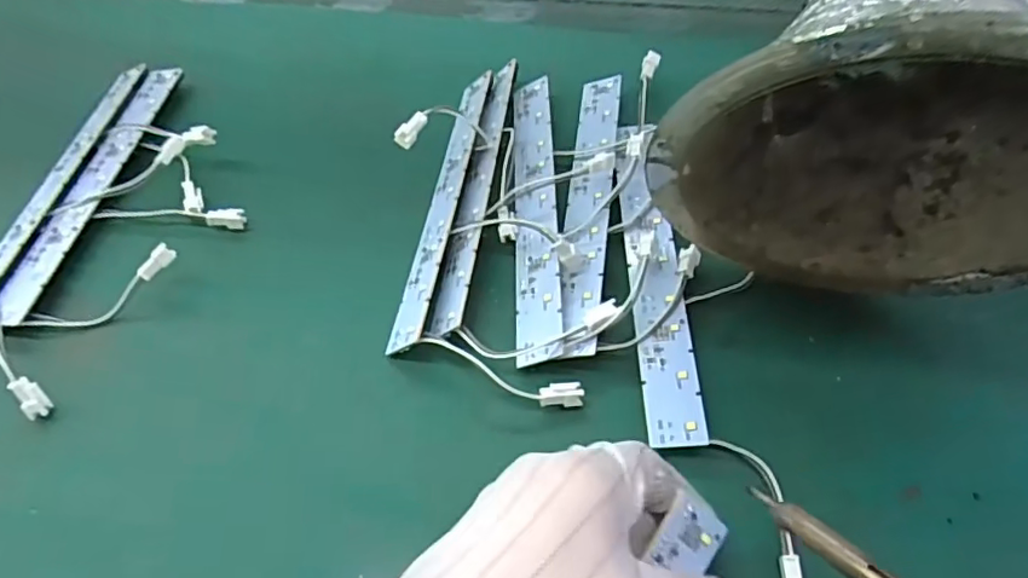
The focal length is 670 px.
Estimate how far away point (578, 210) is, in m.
0.357
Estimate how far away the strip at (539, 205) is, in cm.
36.0
